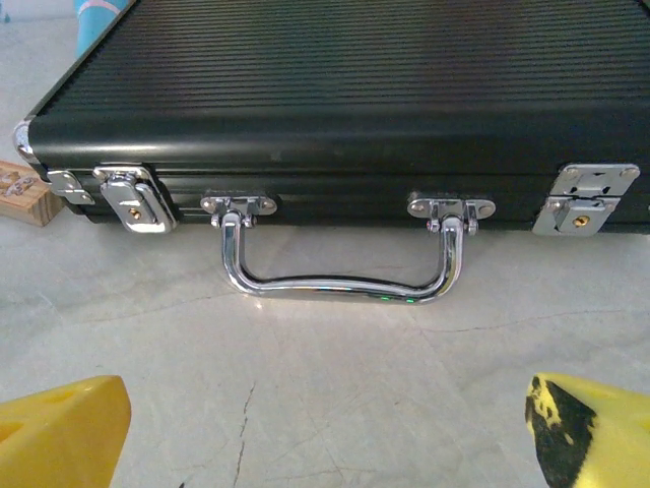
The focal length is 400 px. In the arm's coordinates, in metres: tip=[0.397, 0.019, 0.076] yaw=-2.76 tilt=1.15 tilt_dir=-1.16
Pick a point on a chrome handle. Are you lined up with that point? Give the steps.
Chrome handle: pixel (338, 281)
Going straight down, the gripper lands at: (339, 457)
Gap right in the picture ≈ 0.002 m
Gap up in the picture ≈ 0.068 m
Picture right, in the arm's axes = (cos(yaw), sin(yaw)) = (cos(-2.76), sin(-2.76)) = (-0.928, -0.372)
Picture up, in the arm's axes = (-sin(yaw), cos(yaw)) = (0.372, -0.928)
Move = gap right * picture right + gap up * picture up = 0.002 * (-0.928, -0.372) + 0.068 * (0.372, -0.928) = (0.023, -0.064) m
Target = tip + move = (0.397, 0.019) + (0.023, -0.064) = (0.420, -0.045) m
Length of the move = sqrt(0.023^2 + (-0.064)^2) = 0.068 m
Lined up (within 0.02 m)? 0.068 >= 0.02, so no
